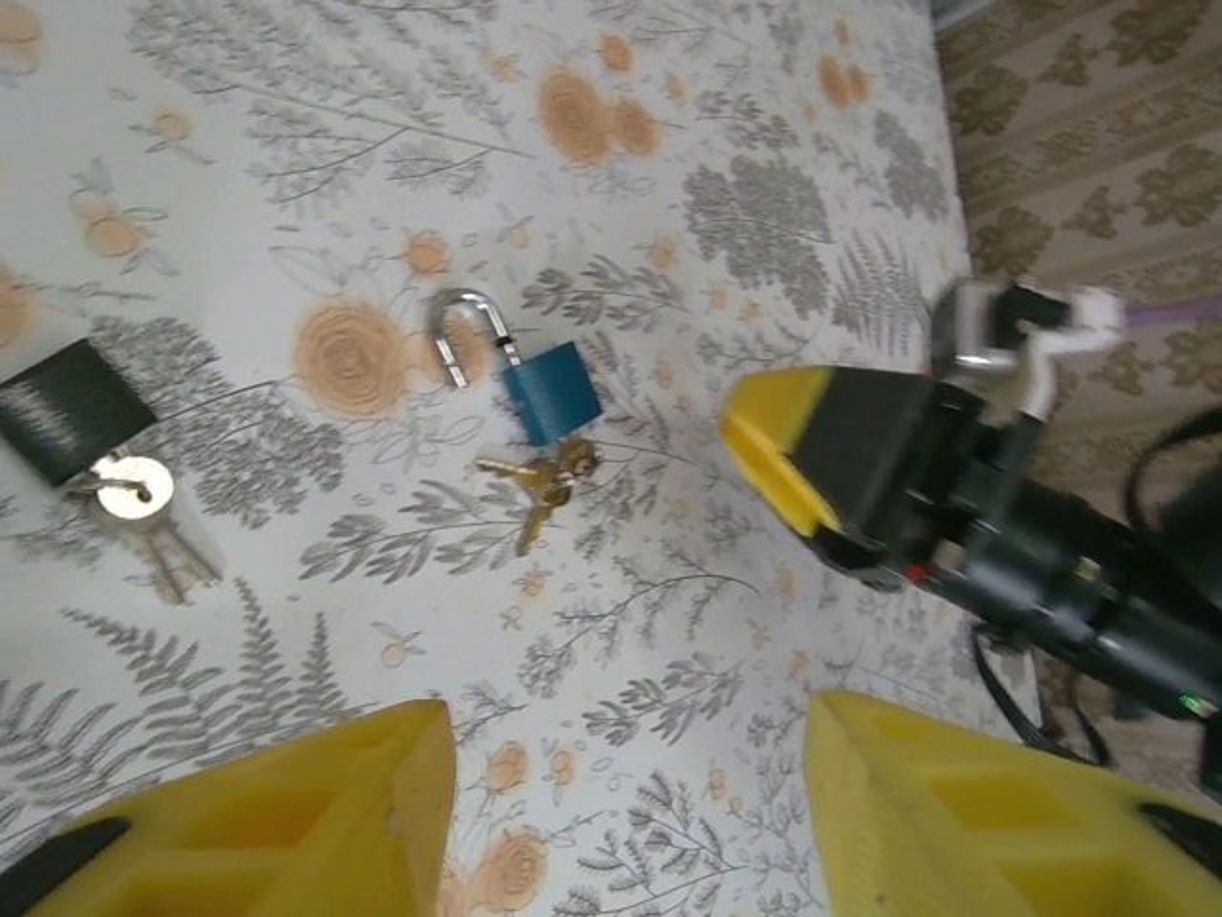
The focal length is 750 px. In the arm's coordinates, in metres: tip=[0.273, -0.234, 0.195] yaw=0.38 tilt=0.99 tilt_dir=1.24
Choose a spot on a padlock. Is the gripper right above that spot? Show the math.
Padlock: pixel (548, 386)
Going straight down, the gripper lands at: (207, 681)
Offset right in the image ≈ 0.110 m
Offset up in the image ≈ 0.110 m
Image right, in the arm's axes = (cos(yaw), sin(yaw)) = (cos(0.38), sin(0.38)) = (0.929, 0.371)
Image up, in the arm's axes = (-sin(yaw), cos(yaw)) = (-0.371, 0.929)
Move = offset right × image right + offset up × image up = 0.110 × (0.929, 0.371) + 0.110 × (-0.371, 0.929) = (0.061, 0.143) m
Target = tip + move = (0.273, -0.234) + (0.061, 0.143) = (0.334, -0.091) m
Length of the move = √(0.061² + 0.143²) = 0.155 m
Lined up (within 0.02 m)? 0.155 ≥ 0.02, so no
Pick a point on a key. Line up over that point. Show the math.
Key: pixel (134, 495)
Going straight down, the gripper lands at: (207, 681)
Offset right in the image ≈ -0.026 m
Offset up in the image ≈ 0.050 m
Image right, in the arm's axes = (cos(yaw), sin(yaw)) = (cos(0.38), sin(0.38)) = (0.929, 0.371)
Image up, in the arm's axes = (-sin(yaw), cos(yaw)) = (-0.371, 0.929)
Move = offset right × image right + offset up × image up = -0.026 × (0.929, 0.371) + 0.050 × (-0.371, 0.929) = (-0.043, 0.037) m
Target = tip + move = (0.273, -0.234) + (-0.043, 0.037) = (0.230, -0.197) m
Length of the move = √((-0.043)² + 0.037²) = 0.057 m
Lined up to begin with (within 0.02 m)? 0.057 ≥ 0.02, so no
